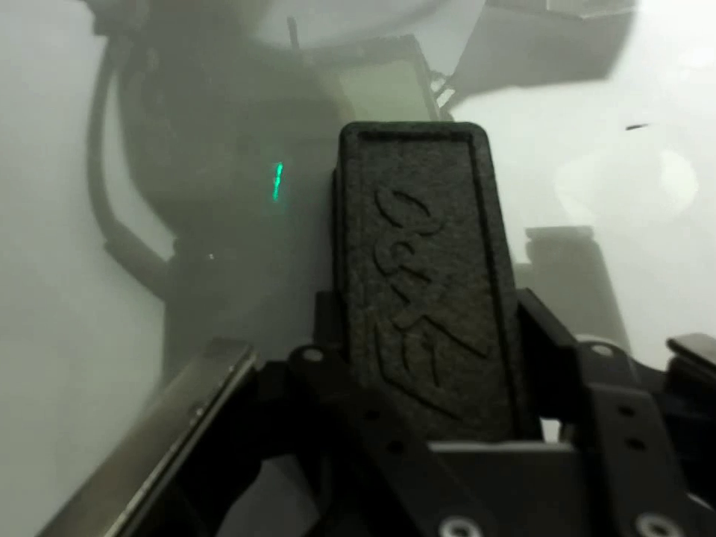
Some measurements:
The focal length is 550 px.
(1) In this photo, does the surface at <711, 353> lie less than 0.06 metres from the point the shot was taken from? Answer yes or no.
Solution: no
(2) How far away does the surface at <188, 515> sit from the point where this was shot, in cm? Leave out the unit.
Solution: 8.2
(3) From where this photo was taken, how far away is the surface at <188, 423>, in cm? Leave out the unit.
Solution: 9.6
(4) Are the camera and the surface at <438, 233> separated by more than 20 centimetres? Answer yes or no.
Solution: no
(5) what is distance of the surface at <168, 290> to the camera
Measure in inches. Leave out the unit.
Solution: 7.5
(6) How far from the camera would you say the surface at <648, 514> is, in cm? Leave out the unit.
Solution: 7.3
